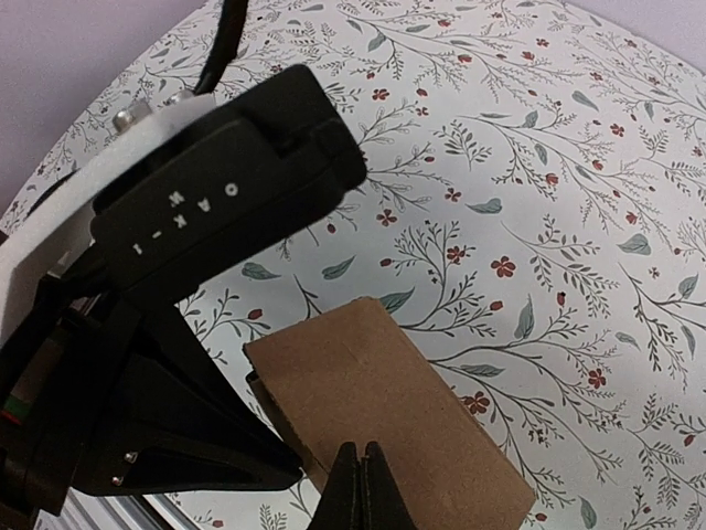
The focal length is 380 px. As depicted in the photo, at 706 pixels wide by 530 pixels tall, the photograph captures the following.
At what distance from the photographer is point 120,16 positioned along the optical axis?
1.336ft

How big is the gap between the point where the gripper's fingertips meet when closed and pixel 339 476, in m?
0.02

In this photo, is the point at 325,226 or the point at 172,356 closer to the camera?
the point at 172,356

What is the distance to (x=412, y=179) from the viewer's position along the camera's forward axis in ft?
0.95

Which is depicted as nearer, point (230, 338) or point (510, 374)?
point (510, 374)

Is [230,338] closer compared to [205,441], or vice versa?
[205,441]

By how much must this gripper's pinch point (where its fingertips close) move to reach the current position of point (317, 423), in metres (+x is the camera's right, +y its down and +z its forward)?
(-0.013, -0.004, 0.014)

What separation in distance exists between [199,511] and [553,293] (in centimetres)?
29.5

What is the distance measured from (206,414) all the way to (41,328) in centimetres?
5.2

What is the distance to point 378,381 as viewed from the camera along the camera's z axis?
0.12 m

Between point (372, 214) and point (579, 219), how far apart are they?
165mm

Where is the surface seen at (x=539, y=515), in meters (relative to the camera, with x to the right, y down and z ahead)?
(0.119, 0.162, 0.184)

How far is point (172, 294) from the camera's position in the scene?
63mm

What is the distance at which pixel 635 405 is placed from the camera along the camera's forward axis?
7.86 inches

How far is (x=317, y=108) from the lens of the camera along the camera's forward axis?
60 mm

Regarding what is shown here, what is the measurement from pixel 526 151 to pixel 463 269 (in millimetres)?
125

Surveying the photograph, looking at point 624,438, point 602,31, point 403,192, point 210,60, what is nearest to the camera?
point 210,60

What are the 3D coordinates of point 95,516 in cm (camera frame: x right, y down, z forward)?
(-21.4, 20.9, 21.0)

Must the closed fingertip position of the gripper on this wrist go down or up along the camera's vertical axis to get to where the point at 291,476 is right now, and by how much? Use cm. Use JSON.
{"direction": "down", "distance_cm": 2.3}

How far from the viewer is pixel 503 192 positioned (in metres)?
0.28

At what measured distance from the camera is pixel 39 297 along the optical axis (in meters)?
0.07

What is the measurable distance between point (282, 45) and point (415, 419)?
1.389 ft

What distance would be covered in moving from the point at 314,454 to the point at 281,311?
0.552 ft

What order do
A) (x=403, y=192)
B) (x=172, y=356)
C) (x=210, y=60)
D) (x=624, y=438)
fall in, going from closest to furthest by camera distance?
1. (x=210, y=60)
2. (x=172, y=356)
3. (x=624, y=438)
4. (x=403, y=192)

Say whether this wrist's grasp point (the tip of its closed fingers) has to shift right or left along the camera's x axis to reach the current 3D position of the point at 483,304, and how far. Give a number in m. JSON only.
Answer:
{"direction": "right", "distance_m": 0.087}

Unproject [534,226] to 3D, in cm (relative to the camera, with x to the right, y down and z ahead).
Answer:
(13.6, -2.7, 26.1)

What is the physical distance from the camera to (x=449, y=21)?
373 mm
